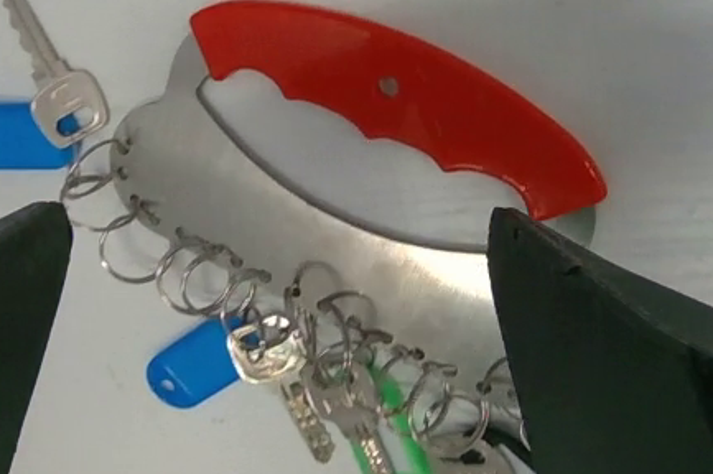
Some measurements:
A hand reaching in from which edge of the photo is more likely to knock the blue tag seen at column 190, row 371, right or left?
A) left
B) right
A) left
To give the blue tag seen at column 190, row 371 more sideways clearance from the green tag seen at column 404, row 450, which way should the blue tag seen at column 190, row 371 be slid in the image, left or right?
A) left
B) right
A) left
